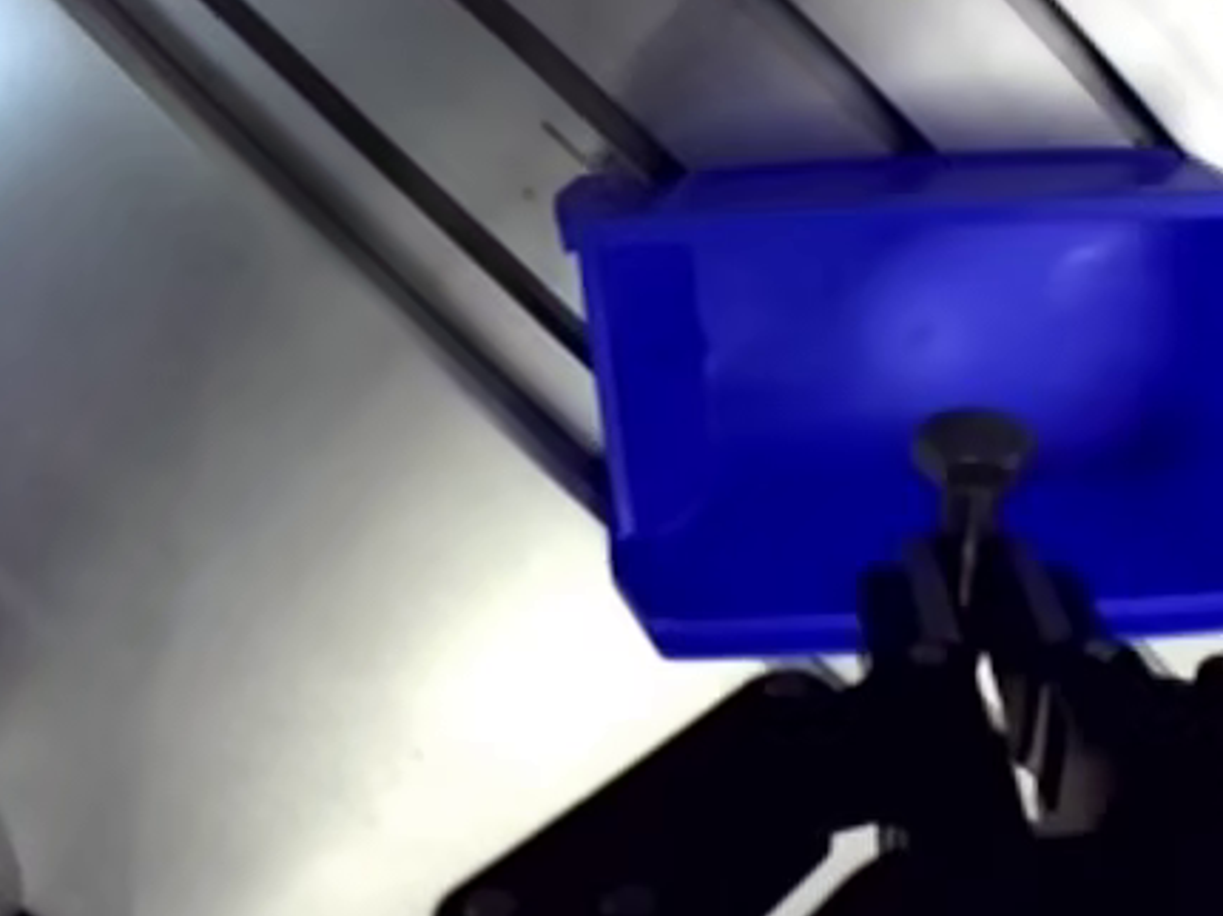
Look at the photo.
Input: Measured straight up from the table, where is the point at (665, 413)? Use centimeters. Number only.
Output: 1.5
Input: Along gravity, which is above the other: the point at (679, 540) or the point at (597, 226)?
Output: point at (597, 226)
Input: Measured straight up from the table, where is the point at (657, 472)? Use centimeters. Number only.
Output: 2.2
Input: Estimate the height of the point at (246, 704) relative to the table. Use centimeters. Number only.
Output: 0.0
